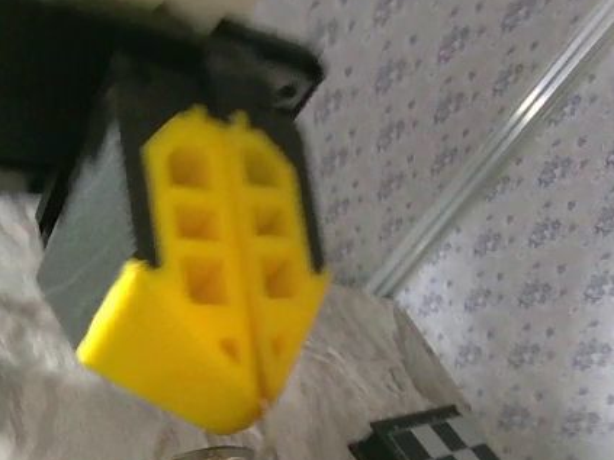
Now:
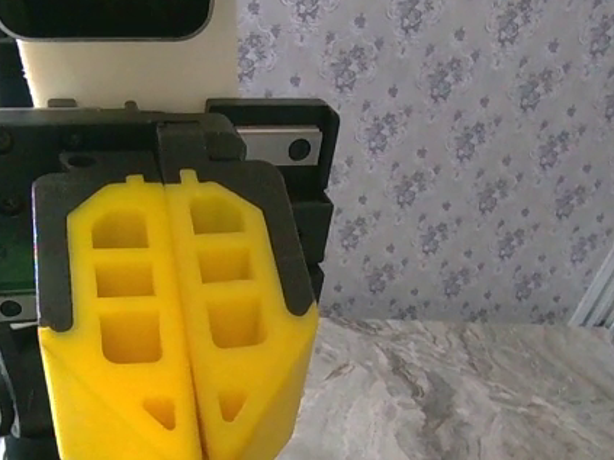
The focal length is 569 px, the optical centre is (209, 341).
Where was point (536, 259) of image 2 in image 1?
[353, 228]
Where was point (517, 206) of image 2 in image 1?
[350, 177]
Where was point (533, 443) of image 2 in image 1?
[322, 386]
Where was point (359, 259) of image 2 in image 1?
hidden
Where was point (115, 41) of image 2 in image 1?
moved
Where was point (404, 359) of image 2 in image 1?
hidden
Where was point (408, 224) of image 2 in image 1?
hidden
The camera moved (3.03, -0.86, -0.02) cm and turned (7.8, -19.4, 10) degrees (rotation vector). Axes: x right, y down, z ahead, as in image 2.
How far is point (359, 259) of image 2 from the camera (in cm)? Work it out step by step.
Match in image 1: hidden, so can't triangulate
Depth by eye ≈ 76.5 cm
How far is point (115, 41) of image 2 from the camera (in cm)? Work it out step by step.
Match in image 1: it moved, so can't triangulate
Depth by eye ≈ 12.9 cm
